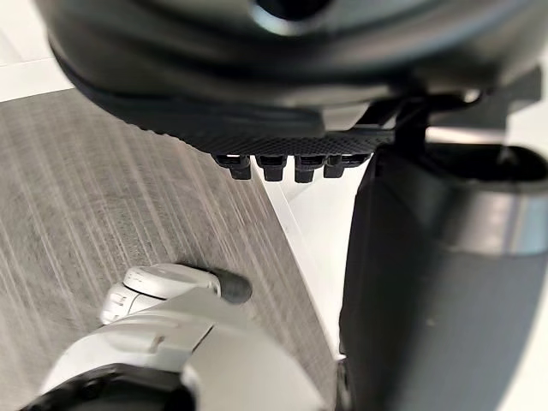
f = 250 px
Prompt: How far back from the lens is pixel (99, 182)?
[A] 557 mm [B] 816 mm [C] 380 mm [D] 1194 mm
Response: A

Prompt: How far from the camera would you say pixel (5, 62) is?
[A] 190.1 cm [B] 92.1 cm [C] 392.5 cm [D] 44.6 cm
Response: D

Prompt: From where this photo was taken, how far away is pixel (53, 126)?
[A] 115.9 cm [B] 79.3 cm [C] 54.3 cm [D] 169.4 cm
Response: C

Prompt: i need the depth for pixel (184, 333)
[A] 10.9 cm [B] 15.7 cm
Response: B

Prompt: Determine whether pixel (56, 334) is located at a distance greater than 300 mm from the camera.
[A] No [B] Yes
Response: B

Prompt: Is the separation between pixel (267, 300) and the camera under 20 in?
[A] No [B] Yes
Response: A

